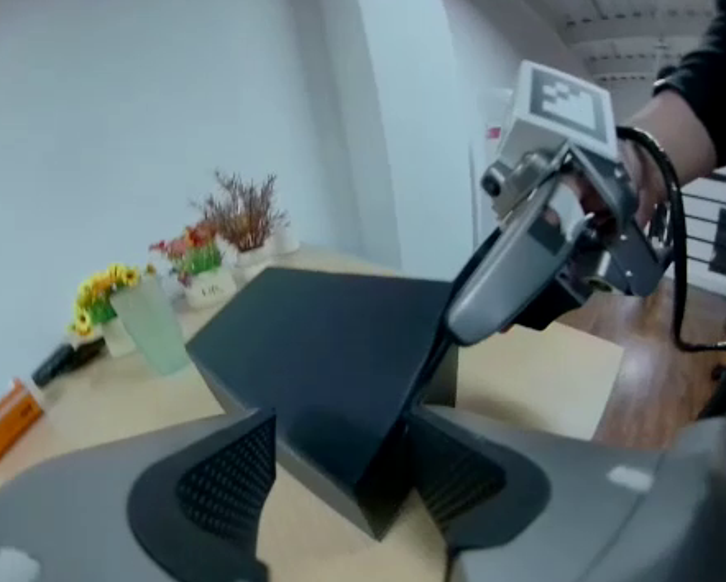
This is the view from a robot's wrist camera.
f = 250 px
Q1. Tell me the distance between the camera and the box at <321, 367>. I need it in metres. Roughly is fine. Return JSON.
A1. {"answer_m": 0.13}

Q2. How much extra distance from the camera does the spot at pixel <418, 160> have compared with the spot at pixel <263, 332>? I need it in metres. Roughly is fine. Return JSON.
A2. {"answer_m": 0.77}

Q3. i need the depth for the spot at pixel <252, 418>
I need it in metres. Roughly is fine. Return JSON.
A3. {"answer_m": 0.08}

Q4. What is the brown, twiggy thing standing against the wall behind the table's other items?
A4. It is a potted plant or dried-looking arrangement with thin reddish-brown stems.

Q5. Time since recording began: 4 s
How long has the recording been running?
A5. 4 seconds

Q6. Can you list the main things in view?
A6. Dark box, grippers, potted flowers, pale green cup, orange object, table, hand

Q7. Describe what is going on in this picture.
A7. A gripper's two jaws reach toward a dark box on a light wooden table, while a hand holds another gripper device against the box's right side.

